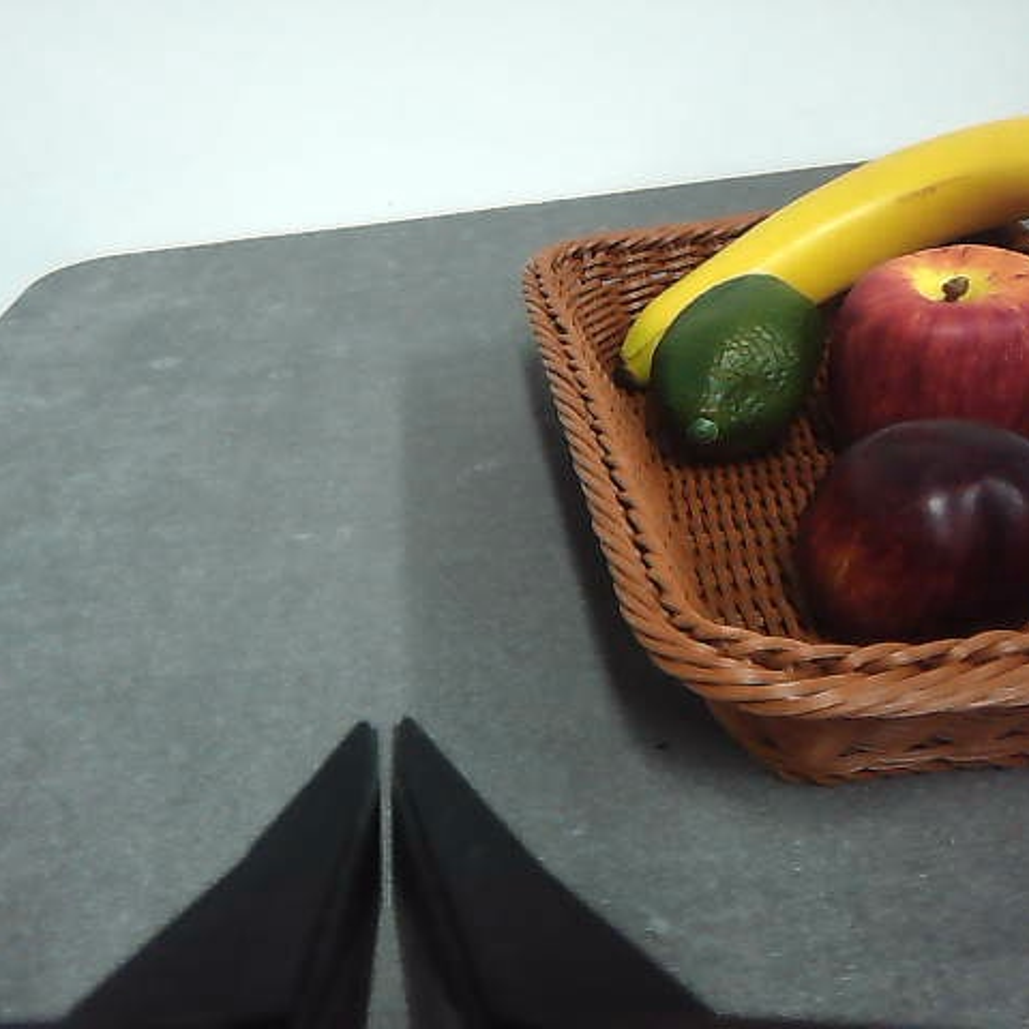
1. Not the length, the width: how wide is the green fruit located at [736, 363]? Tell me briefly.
Something like 5.3 cm.
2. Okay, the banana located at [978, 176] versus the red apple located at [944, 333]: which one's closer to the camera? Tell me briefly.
the red apple
